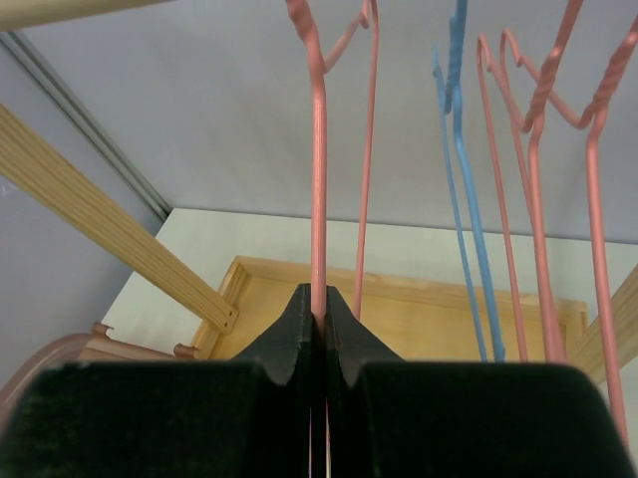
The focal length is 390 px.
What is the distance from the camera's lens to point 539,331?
0.56 metres

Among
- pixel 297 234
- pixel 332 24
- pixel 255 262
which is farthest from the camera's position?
pixel 297 234

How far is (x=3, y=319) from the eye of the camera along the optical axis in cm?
66.8

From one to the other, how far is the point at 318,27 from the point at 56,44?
0.45 metres

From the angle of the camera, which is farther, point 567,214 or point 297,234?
point 297,234

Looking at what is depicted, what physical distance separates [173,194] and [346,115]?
1.704 ft

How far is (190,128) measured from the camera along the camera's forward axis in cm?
69.5

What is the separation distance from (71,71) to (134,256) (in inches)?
16.09

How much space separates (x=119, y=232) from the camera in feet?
1.50

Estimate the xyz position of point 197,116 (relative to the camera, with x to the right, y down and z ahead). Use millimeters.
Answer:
(-213, -217, 662)

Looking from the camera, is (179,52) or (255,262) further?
(255,262)

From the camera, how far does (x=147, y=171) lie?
2.821 feet

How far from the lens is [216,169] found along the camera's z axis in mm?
776

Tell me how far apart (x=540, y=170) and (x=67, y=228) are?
838 millimetres

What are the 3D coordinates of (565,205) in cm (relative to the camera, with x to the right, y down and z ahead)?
(37.0, -5.7, 58.9)

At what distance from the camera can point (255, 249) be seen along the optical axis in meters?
0.81

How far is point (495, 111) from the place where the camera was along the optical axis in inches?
19.40
